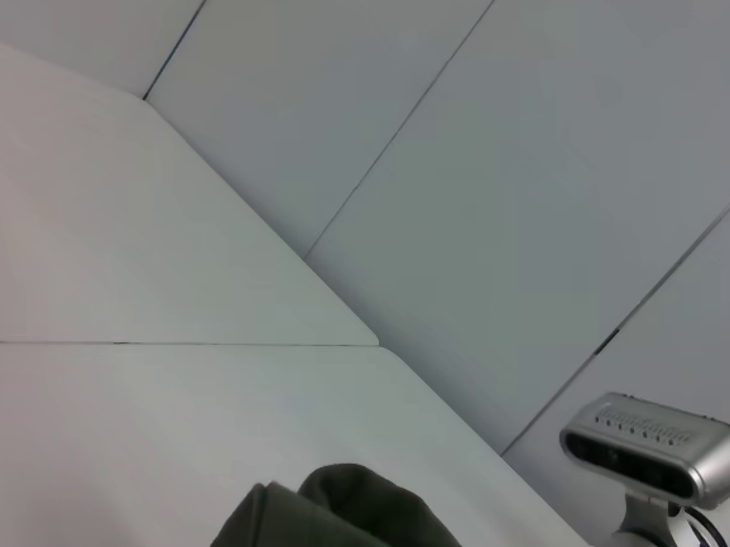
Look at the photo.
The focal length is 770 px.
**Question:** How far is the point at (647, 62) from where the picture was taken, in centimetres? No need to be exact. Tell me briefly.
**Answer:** The point at (647, 62) appears at a camera distance of 92 cm.

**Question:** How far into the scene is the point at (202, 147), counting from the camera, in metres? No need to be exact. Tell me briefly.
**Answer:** The camera sees the point at (202, 147) at a depth of 1.18 m.

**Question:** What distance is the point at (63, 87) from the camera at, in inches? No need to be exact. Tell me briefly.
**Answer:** The distance from the camera to the point at (63, 87) is 40 in.

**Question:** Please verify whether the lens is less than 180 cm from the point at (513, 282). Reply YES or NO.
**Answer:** YES

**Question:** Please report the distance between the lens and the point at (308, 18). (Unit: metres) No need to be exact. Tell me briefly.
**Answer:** Measured from the camera, the point at (308, 18) is 1.11 m away.

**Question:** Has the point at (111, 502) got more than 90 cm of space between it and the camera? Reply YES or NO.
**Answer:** NO

